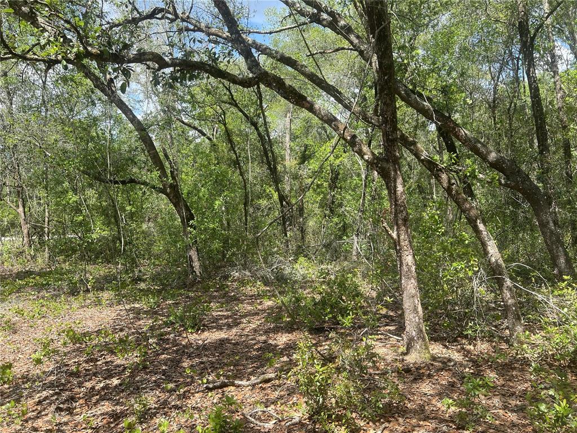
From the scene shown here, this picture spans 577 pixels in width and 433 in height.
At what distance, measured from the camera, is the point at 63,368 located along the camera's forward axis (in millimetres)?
4977

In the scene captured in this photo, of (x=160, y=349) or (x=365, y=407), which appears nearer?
(x=365, y=407)

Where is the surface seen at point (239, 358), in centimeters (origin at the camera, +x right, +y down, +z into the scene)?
(-75, 218, 534)

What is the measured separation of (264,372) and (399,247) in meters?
2.46

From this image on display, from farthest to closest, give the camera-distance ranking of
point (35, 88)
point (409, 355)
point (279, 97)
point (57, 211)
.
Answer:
point (279, 97) > point (57, 211) > point (35, 88) > point (409, 355)

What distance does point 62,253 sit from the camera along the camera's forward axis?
40.1ft

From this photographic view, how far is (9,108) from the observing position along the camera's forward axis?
36.5 ft

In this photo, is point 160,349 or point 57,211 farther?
point 57,211

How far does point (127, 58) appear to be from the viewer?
4531mm

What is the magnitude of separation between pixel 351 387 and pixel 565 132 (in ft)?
30.8

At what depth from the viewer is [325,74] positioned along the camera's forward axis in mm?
12148

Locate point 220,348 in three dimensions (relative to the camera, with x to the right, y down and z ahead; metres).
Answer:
(-1.14, 2.21, 5.82)

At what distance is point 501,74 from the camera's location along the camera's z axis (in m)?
10.1

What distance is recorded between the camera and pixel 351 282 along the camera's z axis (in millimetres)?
6340

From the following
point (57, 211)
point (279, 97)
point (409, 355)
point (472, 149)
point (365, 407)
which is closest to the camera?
point (365, 407)

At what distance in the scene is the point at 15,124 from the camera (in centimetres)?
1032

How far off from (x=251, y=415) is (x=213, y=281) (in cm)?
830

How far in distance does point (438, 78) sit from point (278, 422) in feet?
18.3

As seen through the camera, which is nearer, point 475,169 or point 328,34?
point 475,169

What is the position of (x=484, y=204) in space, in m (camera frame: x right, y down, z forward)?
(5.48, -0.32, 9.67)

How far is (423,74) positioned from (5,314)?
10078mm

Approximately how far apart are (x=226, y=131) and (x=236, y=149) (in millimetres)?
1650

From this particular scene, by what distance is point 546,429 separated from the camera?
8.71ft
